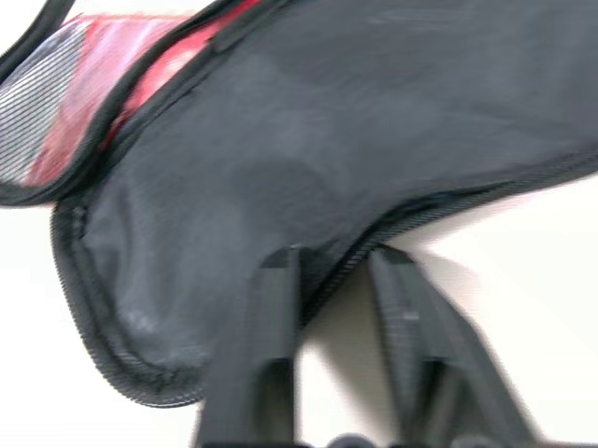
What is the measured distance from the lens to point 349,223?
9.6cm

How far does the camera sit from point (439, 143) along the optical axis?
10.1cm

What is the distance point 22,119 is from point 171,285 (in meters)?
0.120

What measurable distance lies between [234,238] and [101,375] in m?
0.067

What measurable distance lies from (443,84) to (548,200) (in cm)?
4.4

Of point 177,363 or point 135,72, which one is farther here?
point 135,72

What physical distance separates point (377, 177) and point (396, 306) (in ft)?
0.136

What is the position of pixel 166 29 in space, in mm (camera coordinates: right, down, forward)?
(-56, -85, 160)

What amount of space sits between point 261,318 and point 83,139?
121 mm

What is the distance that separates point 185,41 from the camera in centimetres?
15.2

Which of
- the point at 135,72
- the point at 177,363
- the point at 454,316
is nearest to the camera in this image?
the point at 454,316

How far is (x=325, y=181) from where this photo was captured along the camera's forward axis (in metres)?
0.106

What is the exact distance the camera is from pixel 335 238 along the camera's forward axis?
3.75 inches

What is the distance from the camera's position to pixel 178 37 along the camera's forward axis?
0.154 metres

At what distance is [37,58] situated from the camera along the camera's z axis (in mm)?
172

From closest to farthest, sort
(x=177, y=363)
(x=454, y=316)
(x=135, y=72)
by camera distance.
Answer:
(x=454, y=316), (x=177, y=363), (x=135, y=72)

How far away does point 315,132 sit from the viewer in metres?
0.115

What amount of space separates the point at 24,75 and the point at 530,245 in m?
0.218

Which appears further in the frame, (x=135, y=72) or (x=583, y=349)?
(x=135, y=72)

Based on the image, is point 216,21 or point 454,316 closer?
point 454,316

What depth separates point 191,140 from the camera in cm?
13.1

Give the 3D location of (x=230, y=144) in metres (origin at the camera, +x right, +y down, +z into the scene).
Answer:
(-0.022, -0.027, 0.125)

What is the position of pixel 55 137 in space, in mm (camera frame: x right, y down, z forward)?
(-99, -36, 152)
